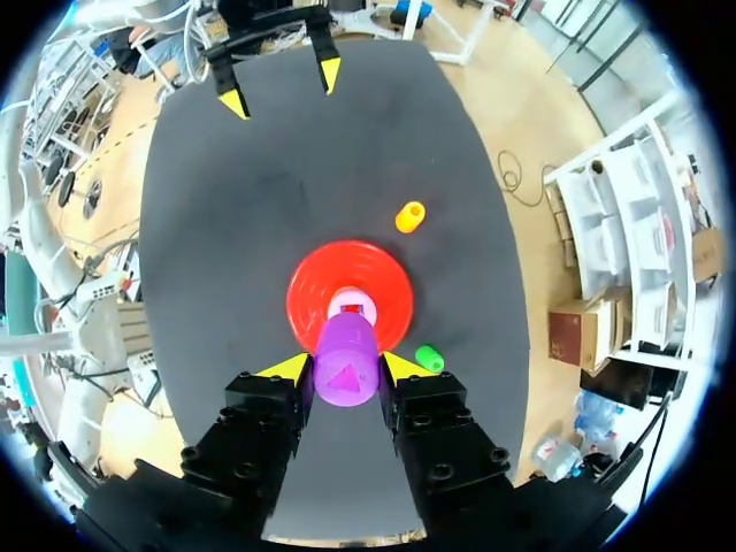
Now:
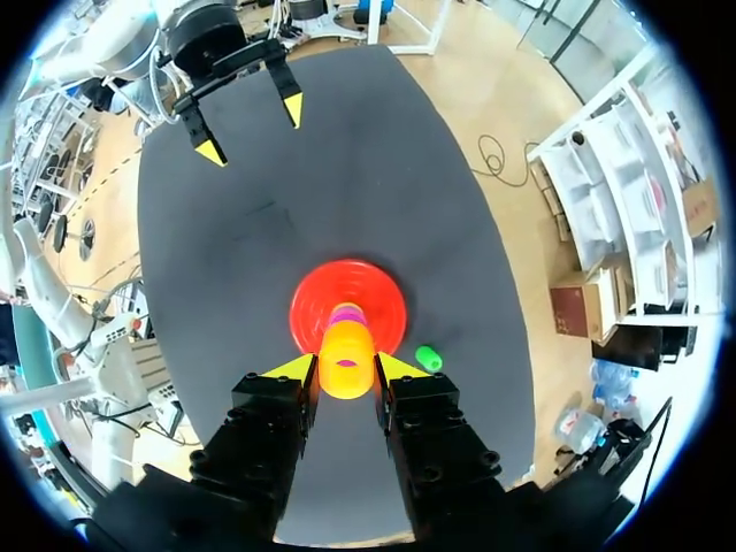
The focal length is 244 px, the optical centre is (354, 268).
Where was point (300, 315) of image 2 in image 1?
[299, 294]
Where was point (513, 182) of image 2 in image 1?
[527, 201]
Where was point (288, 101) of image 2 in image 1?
[324, 64]
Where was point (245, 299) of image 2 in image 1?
[244, 269]
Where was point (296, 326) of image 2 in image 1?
[293, 304]
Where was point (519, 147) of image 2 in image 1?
[537, 168]
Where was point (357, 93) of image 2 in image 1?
[390, 81]
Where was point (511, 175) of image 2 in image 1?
[525, 194]
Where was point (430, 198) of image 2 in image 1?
[452, 194]
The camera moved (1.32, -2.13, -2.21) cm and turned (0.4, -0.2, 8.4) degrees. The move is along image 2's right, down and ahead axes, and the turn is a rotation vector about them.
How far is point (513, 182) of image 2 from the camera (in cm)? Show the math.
Match in image 1: (527, 201)
Lens distortion: too large to triangulate
Depth by eye ≈ 111.7 cm
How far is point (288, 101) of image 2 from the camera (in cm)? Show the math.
Match in image 1: (324, 64)
Lens distortion: too large to triangulate
Depth by eye ≈ 20.0 cm
